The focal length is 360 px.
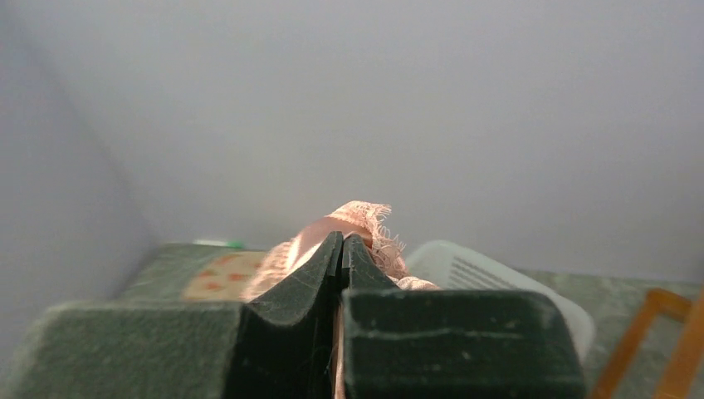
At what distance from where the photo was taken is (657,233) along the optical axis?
55.8 centimetres

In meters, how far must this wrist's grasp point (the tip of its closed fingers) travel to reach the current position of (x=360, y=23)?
0.421

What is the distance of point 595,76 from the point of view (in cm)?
45.0

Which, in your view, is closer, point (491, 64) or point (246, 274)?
point (491, 64)

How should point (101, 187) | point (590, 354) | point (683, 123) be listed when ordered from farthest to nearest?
point (101, 187) → point (590, 354) → point (683, 123)

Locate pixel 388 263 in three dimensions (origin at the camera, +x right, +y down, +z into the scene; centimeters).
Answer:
(1.2, 2.7, 14.8)

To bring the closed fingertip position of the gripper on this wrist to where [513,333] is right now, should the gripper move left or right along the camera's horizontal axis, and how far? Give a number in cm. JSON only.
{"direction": "right", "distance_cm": 1.9}

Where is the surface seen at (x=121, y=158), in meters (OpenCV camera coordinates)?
(-0.506, -0.084, 0.762)

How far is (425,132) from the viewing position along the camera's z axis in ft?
1.825

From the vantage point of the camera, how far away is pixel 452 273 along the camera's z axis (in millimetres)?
606

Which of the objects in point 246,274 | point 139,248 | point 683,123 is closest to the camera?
point 683,123

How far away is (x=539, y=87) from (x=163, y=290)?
0.785 meters

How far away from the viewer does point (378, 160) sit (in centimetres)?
60.8

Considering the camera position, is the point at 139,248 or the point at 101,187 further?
the point at 139,248

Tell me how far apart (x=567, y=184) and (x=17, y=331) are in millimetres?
933

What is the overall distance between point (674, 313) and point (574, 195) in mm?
228

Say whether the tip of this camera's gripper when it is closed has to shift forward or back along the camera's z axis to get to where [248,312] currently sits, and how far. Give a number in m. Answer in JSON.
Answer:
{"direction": "back", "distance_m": 0.114}

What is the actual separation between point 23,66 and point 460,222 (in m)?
0.800

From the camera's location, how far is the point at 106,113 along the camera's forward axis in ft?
2.283

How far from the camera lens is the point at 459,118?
1.736ft

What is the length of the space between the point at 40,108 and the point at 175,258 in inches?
15.17

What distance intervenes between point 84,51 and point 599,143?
2.770 feet

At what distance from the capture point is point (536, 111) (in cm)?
49.6

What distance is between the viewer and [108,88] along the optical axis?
65.7 centimetres

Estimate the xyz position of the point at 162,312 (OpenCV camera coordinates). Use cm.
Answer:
(-1.8, 1.1, 3.3)

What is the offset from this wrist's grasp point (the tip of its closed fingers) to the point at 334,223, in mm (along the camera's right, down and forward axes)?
(-5, -7, 22)

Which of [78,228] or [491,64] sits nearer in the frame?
[491,64]
